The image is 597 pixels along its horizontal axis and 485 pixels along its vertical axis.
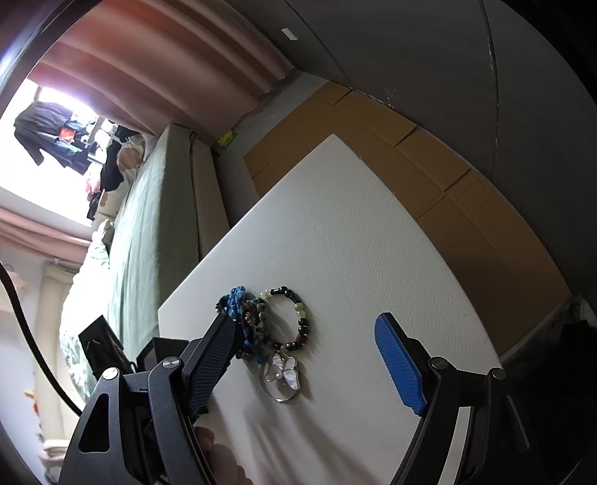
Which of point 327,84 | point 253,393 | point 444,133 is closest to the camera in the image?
point 253,393

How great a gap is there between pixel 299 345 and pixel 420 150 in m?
0.68

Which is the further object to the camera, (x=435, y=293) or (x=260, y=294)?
(x=260, y=294)

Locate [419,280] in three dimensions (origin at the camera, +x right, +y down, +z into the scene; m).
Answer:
(0.080, 0.016, 0.141)

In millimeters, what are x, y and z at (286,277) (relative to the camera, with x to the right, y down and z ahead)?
(-15, 19, 214)

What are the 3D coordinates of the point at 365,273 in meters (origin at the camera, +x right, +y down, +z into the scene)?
(0.047, 0.012, 0.168)

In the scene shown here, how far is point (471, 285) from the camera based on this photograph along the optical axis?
436mm

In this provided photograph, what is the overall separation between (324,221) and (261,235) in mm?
80

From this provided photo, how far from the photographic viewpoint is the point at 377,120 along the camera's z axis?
710 millimetres

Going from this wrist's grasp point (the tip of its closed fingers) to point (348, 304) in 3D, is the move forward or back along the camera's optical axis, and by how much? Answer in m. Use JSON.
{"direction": "forward", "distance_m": 0.041}

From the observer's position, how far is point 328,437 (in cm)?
14.5

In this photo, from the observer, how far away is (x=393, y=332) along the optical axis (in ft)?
0.30

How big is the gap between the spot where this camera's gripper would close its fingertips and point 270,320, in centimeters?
9.2

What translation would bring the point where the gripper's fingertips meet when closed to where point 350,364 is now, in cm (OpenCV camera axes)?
(3.5, 4.4, 2.7)

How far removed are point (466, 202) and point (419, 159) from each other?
0.20 m

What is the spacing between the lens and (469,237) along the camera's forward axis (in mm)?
460

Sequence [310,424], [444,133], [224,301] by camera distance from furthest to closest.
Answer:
[444,133] → [224,301] → [310,424]

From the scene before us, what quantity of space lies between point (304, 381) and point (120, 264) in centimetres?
97.3

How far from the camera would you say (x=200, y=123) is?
118.2 cm

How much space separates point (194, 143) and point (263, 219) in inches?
48.31

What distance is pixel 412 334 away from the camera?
13.5 cm

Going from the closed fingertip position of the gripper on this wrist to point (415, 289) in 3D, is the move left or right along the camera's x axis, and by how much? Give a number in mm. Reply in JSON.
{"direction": "right", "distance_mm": 75}

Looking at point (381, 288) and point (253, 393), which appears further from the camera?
point (253, 393)

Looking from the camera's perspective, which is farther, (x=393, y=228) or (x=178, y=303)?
(x=178, y=303)

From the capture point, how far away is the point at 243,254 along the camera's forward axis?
261 mm

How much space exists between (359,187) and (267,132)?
1.13m

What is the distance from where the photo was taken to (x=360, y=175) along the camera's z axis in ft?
0.62
